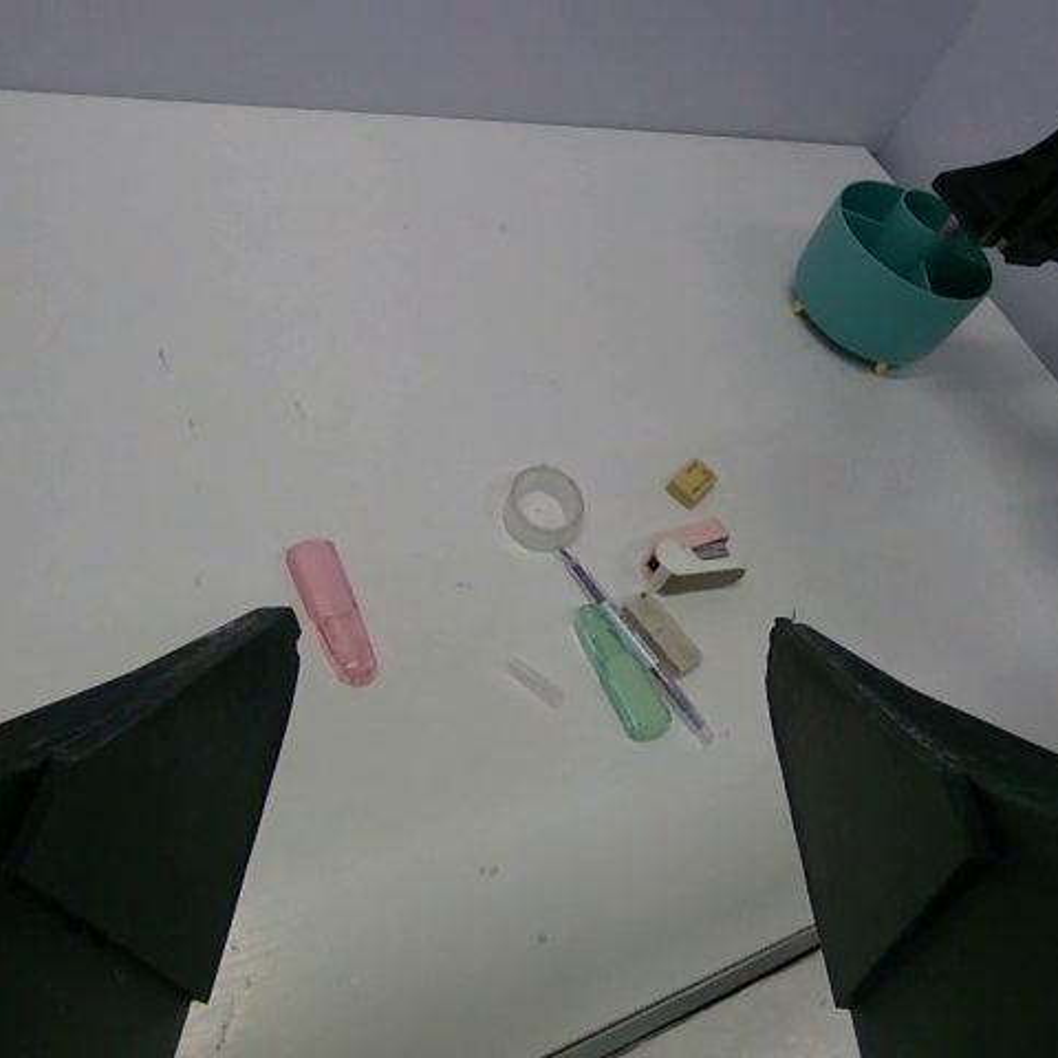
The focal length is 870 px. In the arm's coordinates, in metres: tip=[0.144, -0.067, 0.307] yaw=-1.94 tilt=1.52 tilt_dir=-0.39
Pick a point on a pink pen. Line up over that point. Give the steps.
Pink pen: at (314, 563)
Spot straight below the gripper: (331, 955)
Error right in the image ≈ -0.041 m
Error up in the image ≈ 0.189 m
Image right, in the arm's axes = (cos(yaw), sin(yaw)) = (cos(-1.94), sin(-1.94)) = (-0.361, -0.933)
Image up, in the arm's axes = (-sin(yaw), cos(yaw)) = (0.933, -0.361)
Move = error right × image right + error up × image up = -0.041 × (-0.361, -0.933) + 0.189 × (0.933, -0.361) = (0.191, -0.030) m
Target = tip + move = (0.144, -0.067) + (0.191, -0.030) = (0.335, -0.097) m
Distance to move = √(0.191² + (-0.030)²) = 0.193 m
Lined up before moving (within 0.02 m)? 0.193 ≥ 0.02, so no
